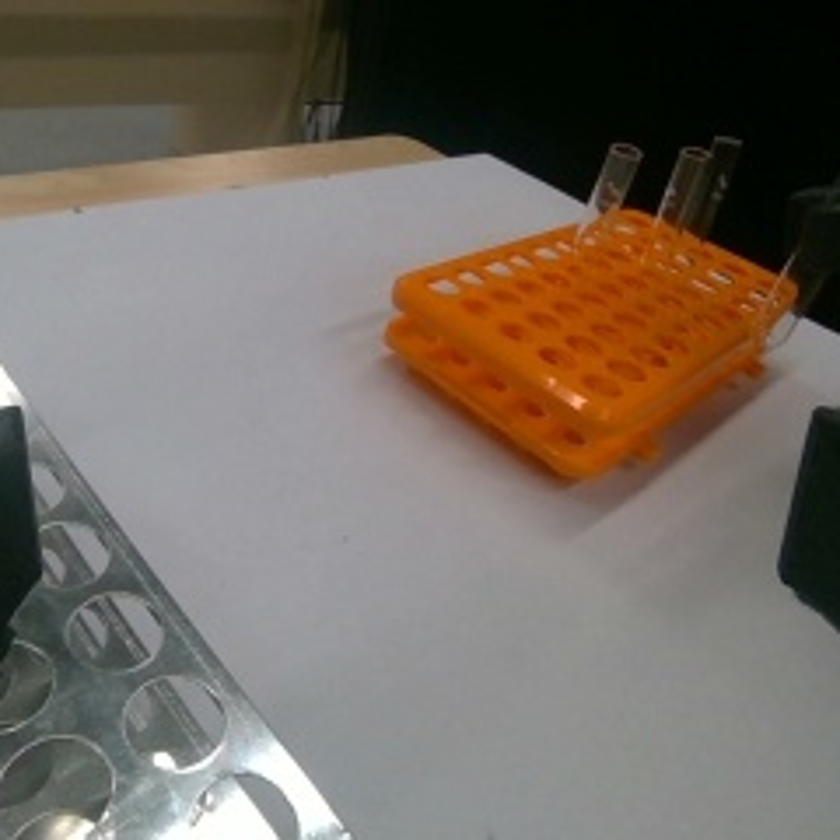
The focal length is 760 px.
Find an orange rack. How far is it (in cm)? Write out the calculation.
Pixel: (579, 327)
Edges: (435, 266), (705, 391)
Apparent size = √((705 − 435)² + (391 − 266)²) = 298 px
Physical size ≈ 14.2 cm
Distance from the camera = focal length × physical size ÷ apparent size = 760 × 14.2 ÷ 298 = 36.2 cm
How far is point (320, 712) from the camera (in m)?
0.231
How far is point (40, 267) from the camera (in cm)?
39.7
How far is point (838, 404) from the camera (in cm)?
44.5
